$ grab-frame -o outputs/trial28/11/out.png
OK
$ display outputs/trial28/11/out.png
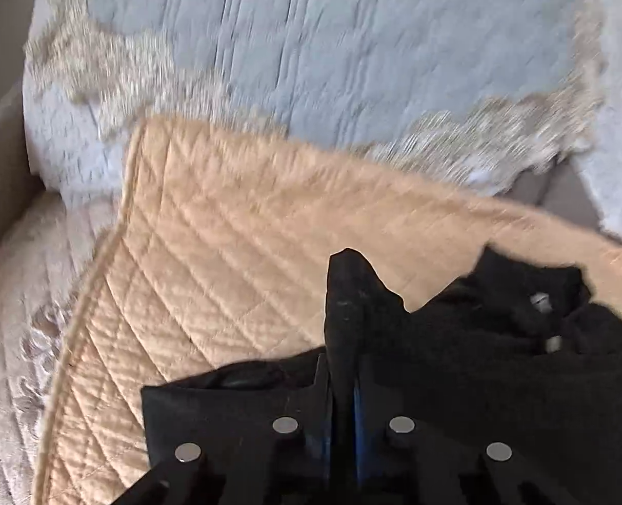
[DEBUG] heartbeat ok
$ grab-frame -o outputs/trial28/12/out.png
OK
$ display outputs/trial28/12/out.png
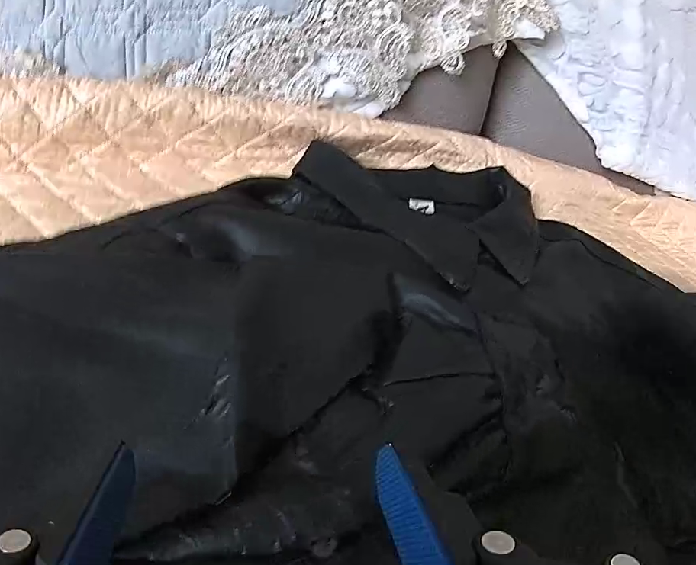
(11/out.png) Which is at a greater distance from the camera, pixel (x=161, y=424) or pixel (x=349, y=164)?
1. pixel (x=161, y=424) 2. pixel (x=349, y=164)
2. pixel (x=349, y=164)
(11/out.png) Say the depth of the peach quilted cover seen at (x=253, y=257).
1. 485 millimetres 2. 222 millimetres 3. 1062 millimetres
2. 222 millimetres
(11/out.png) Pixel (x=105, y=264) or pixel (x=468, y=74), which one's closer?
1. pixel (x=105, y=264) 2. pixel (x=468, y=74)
1. pixel (x=105, y=264)
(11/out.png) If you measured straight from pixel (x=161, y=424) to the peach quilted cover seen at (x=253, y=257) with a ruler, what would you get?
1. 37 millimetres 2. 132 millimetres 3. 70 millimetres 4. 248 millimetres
2. 132 millimetres
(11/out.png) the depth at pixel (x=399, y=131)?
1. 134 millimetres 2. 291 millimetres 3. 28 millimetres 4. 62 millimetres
2. 291 millimetres
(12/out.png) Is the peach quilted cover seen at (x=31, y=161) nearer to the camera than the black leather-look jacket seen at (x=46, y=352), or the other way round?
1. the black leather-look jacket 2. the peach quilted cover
1. the black leather-look jacket
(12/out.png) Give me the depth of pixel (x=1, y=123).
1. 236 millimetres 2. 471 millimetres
1. 236 millimetres
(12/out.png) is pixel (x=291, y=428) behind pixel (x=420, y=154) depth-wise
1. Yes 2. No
2. No
